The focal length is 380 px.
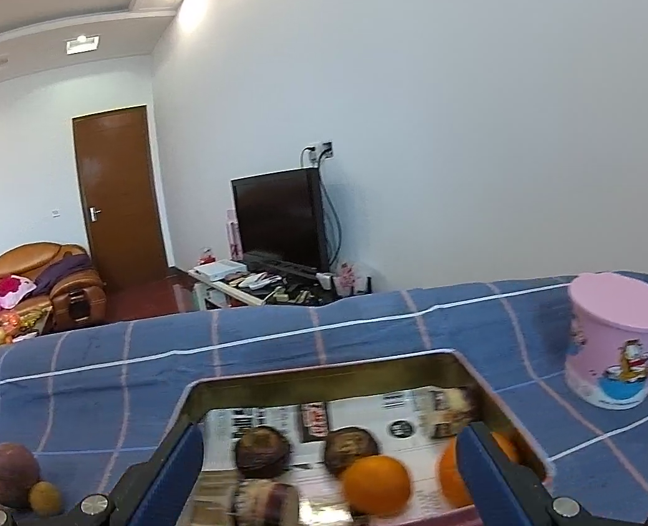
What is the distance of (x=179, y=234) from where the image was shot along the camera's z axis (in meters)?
3.791

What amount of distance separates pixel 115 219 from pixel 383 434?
4.321m

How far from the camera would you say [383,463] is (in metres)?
0.181

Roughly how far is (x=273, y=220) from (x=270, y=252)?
0.183 m

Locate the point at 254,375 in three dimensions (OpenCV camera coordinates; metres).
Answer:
(-0.050, 0.080, 0.265)

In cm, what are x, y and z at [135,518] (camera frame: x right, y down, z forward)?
(-4.1, 5.2, 6.0)

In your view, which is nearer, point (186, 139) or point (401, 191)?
point (401, 191)

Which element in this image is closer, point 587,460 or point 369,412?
point 587,460

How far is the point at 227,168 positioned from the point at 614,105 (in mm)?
2319

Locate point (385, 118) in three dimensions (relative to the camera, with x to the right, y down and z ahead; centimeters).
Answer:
(22.7, -54.8, 136.1)

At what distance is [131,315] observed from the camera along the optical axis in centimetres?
302.5

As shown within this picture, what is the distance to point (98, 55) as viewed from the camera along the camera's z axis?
10.878 feet

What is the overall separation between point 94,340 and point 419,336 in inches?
12.28

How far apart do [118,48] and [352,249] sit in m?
3.765

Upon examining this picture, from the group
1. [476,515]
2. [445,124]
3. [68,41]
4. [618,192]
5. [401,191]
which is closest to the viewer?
[476,515]

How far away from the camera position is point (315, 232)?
161.5cm

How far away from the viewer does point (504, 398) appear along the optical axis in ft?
0.900

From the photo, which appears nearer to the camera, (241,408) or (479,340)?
(241,408)

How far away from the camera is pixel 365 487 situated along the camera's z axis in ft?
0.573

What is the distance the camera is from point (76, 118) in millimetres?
3402

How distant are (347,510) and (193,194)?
11.012ft

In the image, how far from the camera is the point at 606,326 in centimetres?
22.1

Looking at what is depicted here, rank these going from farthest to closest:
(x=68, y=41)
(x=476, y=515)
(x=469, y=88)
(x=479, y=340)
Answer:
1. (x=68, y=41)
2. (x=469, y=88)
3. (x=479, y=340)
4. (x=476, y=515)
